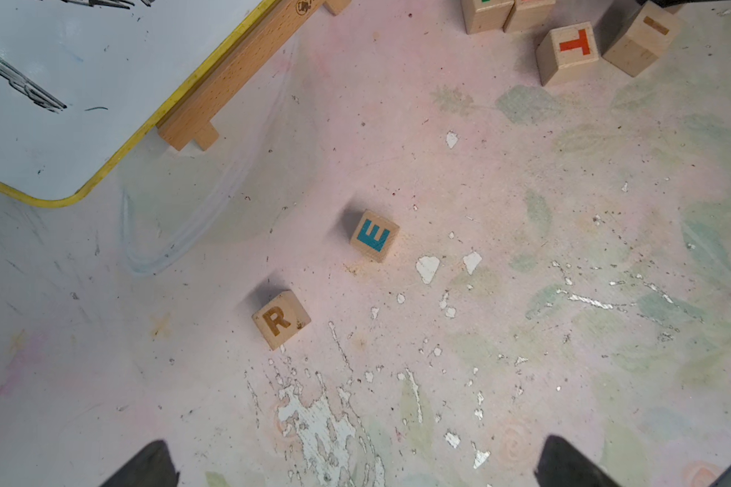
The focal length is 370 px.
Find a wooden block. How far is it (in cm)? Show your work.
Location: (283, 317)
Edges: (262, 333), (300, 304)
Span in pixels = √((300 − 262)² + (333 − 304)²) = 48 px
Real span ≈ 3.4 cm
Depth = focal length × real span ÷ span in pixels = 370 × 3.4 ÷ 48 = 26.2 cm
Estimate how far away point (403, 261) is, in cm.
30.1
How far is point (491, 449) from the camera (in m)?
0.286
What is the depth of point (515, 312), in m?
0.291
